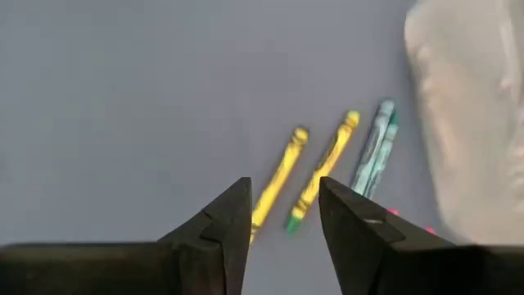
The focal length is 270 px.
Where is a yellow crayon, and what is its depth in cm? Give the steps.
Location: (350, 123)
Endpoints: (288, 231), (356, 111)
Apparent span = √((356 − 288)² + (231 − 111)²) = 138 px
True span ≈ 9.0 cm
Distance from the camera = focal length × true span ÷ apparent span = 270 × 9.0 ÷ 138 = 17.6 cm
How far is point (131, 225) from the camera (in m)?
0.159
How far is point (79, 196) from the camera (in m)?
0.154
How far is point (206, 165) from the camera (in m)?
0.166
